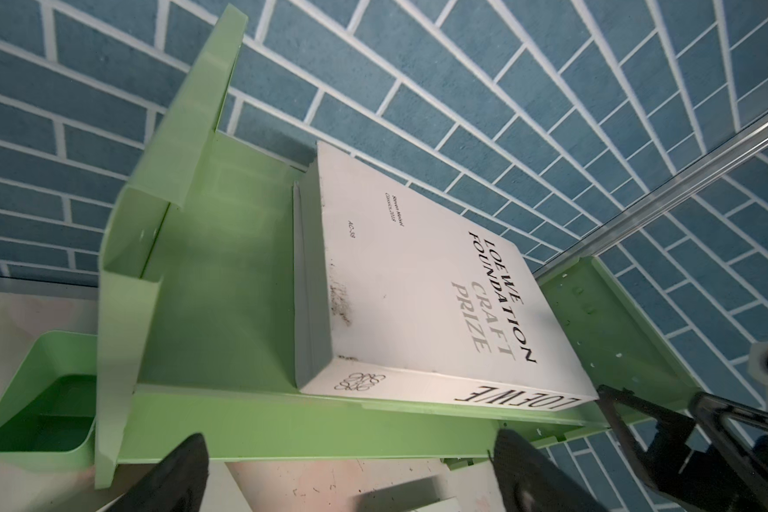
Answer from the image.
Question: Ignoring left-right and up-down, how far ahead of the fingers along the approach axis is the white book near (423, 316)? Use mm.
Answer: 94 millimeters.

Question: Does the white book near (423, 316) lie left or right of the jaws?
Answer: Right.

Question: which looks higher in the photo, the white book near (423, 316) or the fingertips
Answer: The white book near (423, 316).

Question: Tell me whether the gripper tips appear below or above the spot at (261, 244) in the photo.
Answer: Below.

